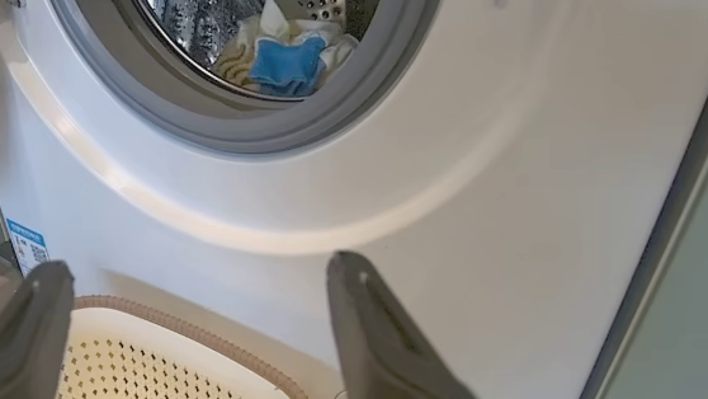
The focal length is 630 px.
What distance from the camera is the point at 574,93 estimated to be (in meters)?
0.330

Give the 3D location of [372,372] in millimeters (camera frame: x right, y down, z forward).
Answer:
(2, 22, 81)

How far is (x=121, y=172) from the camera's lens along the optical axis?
52.4 centimetres

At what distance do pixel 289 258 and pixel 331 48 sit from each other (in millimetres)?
201

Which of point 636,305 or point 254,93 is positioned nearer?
point 636,305

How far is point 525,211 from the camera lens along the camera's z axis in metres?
0.373

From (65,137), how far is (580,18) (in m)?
0.411

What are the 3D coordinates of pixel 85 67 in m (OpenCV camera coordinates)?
(-0.221, -0.110, 0.482)

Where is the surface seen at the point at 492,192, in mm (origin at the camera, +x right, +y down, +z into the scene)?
(74, -4, 375)

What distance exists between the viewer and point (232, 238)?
499 mm

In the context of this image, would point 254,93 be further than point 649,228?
Yes

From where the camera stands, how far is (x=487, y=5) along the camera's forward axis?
33.8cm

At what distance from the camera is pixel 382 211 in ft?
1.413

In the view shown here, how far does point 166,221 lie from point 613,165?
0.334m

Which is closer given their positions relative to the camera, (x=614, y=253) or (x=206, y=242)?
(x=614, y=253)

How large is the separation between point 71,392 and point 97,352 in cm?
5.3

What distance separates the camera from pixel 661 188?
339 mm

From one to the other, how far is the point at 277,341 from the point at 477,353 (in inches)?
6.75

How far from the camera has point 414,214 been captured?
40.9cm

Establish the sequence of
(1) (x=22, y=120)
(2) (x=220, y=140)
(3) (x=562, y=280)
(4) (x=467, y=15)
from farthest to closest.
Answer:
(1) (x=22, y=120) > (2) (x=220, y=140) > (3) (x=562, y=280) > (4) (x=467, y=15)

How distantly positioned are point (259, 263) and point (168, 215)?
9.4 centimetres

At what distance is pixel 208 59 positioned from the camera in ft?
2.010

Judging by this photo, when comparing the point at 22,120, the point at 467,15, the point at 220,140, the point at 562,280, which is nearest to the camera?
the point at 467,15
